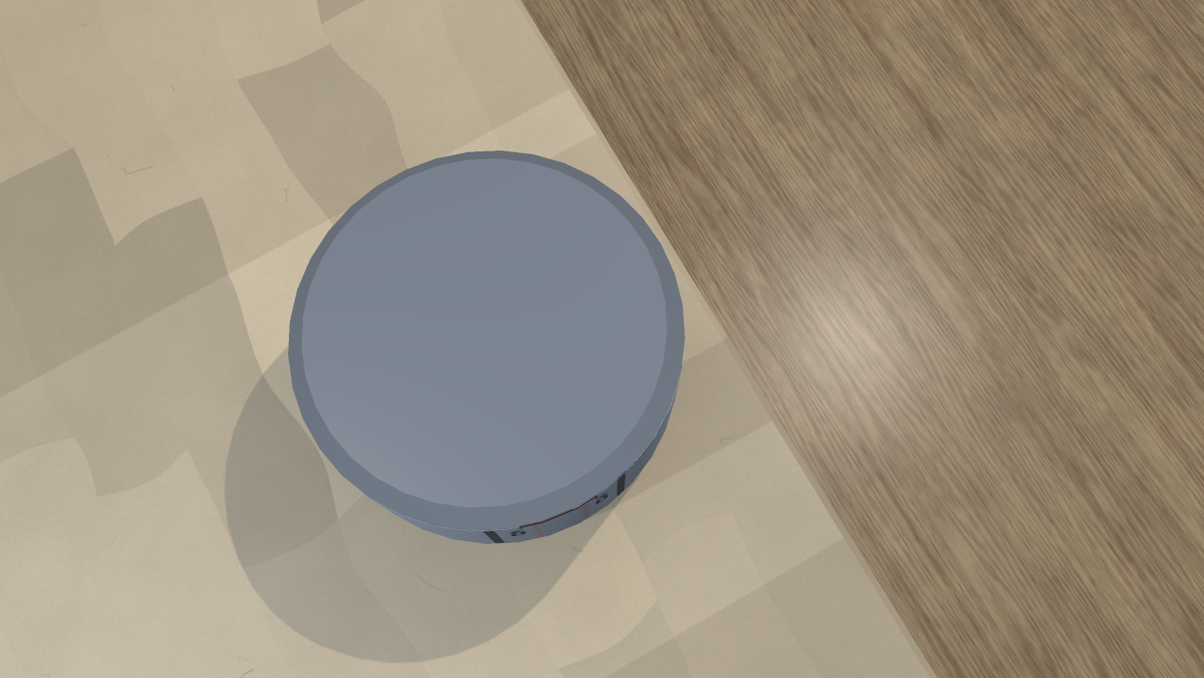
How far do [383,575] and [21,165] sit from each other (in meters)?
0.144

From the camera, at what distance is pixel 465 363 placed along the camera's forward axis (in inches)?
8.51

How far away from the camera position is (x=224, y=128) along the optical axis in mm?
272

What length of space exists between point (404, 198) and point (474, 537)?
7.5 centimetres

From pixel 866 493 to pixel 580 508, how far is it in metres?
0.910

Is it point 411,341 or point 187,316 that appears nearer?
point 411,341

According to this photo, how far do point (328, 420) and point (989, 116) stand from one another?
1141mm

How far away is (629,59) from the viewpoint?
48.30 inches

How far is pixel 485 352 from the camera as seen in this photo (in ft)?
0.712

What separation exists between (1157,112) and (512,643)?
1216 millimetres

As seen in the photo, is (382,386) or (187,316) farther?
(187,316)

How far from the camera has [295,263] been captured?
26.1cm

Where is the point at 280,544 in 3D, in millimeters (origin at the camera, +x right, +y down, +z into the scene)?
(-74, 47, 241)

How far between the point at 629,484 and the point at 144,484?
4.51 inches

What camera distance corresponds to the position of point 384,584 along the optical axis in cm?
23.8

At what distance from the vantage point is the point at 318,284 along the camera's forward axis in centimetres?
22.2

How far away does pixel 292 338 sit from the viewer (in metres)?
0.221

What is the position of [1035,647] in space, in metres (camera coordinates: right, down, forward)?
(0.429, 0.305, 1.029)

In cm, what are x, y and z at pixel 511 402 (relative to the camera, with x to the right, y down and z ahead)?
(-1.9, 1.3, 21.4)

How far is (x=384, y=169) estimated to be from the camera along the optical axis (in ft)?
0.880
